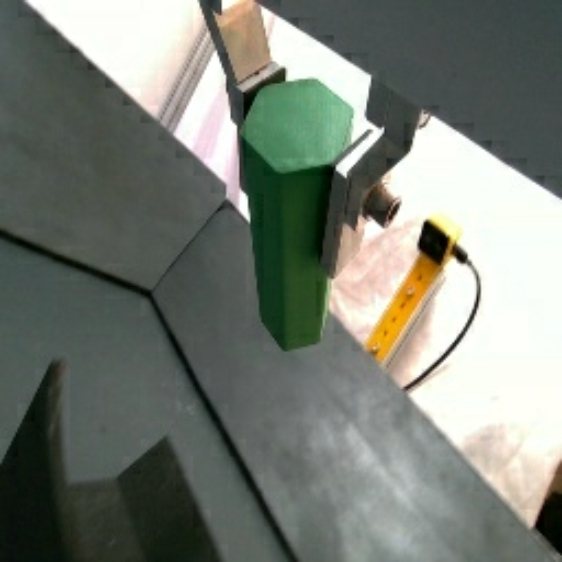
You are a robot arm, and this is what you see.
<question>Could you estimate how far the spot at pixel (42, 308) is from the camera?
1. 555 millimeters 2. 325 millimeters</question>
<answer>2.</answer>
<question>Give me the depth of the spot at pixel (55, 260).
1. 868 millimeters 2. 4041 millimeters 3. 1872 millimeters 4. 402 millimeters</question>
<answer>4.</answer>
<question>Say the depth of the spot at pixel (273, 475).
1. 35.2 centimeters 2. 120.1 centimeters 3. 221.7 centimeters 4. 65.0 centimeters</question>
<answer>1.</answer>
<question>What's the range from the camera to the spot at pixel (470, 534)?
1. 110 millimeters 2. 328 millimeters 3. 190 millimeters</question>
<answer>2.</answer>
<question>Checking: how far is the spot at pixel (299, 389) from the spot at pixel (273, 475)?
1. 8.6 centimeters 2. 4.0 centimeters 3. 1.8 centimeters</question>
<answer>1.</answer>
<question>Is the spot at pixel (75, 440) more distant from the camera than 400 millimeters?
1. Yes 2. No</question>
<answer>2.</answer>
